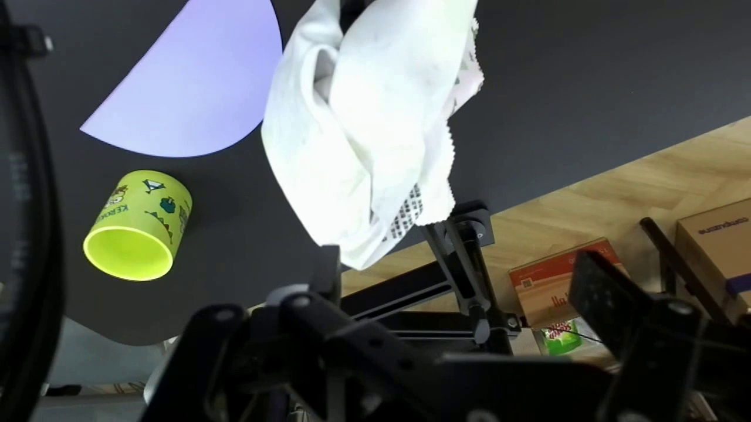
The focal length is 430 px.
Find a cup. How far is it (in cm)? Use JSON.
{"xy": [131, 242], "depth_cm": 49.7}
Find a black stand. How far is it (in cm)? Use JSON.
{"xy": [455, 274], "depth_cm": 33.3}
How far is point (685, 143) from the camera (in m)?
1.51
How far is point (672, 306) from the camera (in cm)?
11.6
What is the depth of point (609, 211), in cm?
170.9
